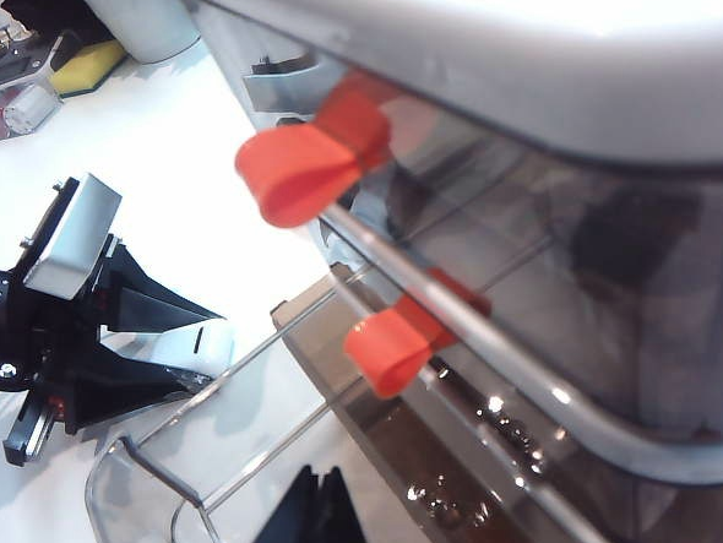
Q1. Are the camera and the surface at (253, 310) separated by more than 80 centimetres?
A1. No

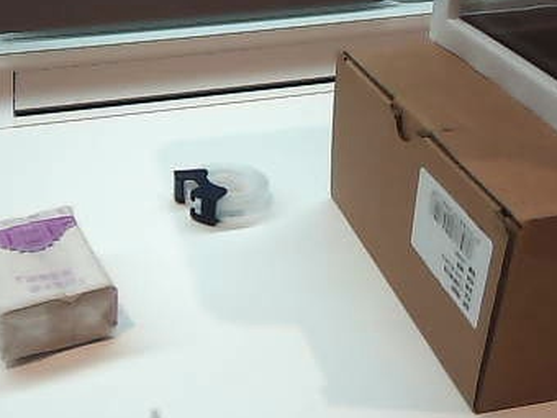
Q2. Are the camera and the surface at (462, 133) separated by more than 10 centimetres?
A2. Yes

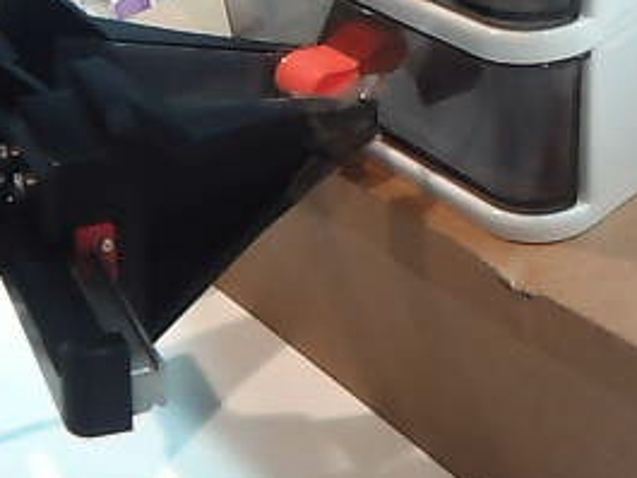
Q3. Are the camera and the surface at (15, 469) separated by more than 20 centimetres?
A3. Yes

